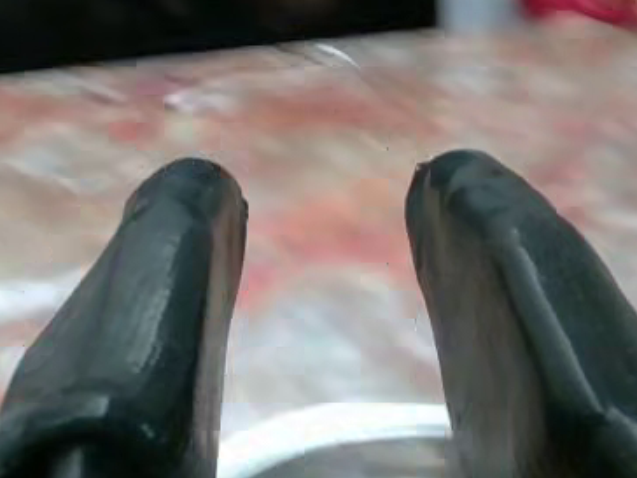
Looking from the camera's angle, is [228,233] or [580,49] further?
[580,49]

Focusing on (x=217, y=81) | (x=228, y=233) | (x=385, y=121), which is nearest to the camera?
(x=228, y=233)

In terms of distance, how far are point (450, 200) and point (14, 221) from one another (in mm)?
446

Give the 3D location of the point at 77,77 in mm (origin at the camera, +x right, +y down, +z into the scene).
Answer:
(-308, -204, 881)

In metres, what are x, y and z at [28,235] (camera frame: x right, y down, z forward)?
(-0.190, -0.002, 0.449)

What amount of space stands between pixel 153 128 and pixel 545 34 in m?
0.55

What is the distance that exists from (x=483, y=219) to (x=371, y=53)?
0.83m

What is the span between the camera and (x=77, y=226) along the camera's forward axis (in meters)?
0.45

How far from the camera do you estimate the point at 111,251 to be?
7.3 cm

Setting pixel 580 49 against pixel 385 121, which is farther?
pixel 580 49

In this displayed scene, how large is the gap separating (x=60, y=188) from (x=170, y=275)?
49.1cm

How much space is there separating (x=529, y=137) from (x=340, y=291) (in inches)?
10.19

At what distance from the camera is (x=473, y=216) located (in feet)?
0.26

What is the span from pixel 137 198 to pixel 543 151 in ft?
1.54

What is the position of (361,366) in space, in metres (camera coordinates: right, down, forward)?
(0.017, 0.055, 0.300)

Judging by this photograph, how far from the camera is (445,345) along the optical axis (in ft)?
0.29

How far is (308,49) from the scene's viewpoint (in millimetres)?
909

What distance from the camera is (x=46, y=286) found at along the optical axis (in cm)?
38.5

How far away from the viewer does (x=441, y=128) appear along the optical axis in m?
0.57

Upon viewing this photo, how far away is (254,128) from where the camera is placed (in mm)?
613

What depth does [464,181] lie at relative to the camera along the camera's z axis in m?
0.09

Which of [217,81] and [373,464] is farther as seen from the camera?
[217,81]

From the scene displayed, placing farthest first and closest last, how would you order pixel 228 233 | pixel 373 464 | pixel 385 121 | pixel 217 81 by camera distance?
pixel 217 81, pixel 385 121, pixel 373 464, pixel 228 233
